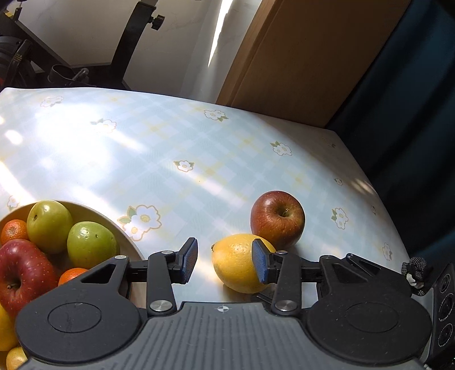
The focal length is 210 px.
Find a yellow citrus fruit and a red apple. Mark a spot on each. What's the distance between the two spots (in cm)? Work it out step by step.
Yellow citrus fruit: pixel (233, 269), depth ≈ 16.8 cm
Red apple: pixel (277, 218), depth ≈ 20.2 cm
Offset in the image plane ≈ 5.9 cm
Depth offset = 20.2 − 16.8 = 3.4 cm
Total distance = √(offset in the image plane² + depth offset²) = √(5.9² + 3.4²) = 6.8 cm
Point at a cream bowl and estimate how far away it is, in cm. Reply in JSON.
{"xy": [125, 236], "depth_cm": 16.1}
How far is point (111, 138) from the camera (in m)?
0.25
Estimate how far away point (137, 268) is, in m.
0.09
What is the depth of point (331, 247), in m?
0.27
